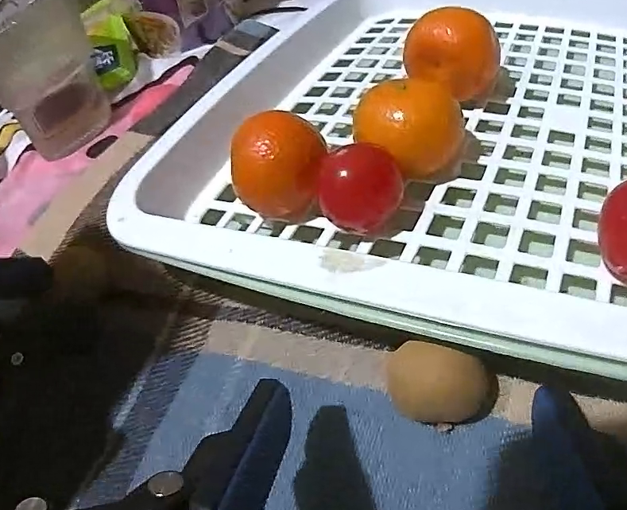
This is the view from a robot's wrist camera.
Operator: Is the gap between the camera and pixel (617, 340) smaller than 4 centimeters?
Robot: No.
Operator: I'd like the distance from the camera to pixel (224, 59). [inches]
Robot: The depth is 13 inches.
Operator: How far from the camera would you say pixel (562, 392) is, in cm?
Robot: 10 centimeters, roughly.
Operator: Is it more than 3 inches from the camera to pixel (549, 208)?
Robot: Yes.
